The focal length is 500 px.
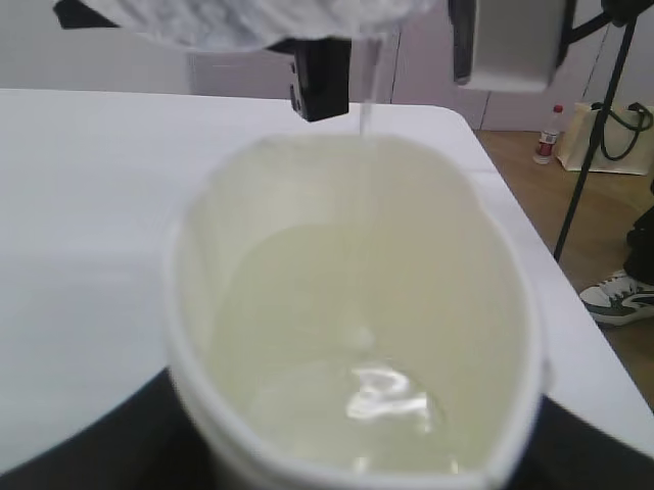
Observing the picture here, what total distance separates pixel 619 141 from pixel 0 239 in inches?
75.59

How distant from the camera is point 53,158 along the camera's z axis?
14.93 inches

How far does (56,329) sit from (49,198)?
0.413 ft

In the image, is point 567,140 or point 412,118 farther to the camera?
point 567,140

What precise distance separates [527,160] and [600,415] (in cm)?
176.9

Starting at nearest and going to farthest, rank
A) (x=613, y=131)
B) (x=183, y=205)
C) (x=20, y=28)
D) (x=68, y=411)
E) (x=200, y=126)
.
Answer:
(x=68, y=411), (x=183, y=205), (x=200, y=126), (x=20, y=28), (x=613, y=131)

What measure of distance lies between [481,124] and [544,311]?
185.2 cm

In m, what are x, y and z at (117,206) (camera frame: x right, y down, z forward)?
(-0.138, -0.014, 0.332)

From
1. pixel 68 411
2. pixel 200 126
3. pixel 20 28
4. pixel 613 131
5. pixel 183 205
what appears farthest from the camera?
pixel 613 131

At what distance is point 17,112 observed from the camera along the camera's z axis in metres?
0.443

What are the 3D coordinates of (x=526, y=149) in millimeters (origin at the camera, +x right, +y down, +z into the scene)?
(759, -299, 1921)

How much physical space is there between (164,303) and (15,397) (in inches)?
2.92

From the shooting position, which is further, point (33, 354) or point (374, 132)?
point (374, 132)

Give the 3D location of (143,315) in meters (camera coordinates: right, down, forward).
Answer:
(-0.092, 0.044, 0.254)

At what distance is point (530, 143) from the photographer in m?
1.965

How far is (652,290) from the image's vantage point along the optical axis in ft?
3.768

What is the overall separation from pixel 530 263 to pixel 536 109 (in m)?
1.853

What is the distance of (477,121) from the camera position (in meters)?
1.996

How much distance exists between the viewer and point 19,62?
2.487 ft

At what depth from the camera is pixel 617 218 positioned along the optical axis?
1.547 m

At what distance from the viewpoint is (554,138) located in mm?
1830

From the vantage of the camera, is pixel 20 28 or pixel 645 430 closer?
pixel 645 430

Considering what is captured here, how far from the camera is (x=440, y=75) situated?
1896mm
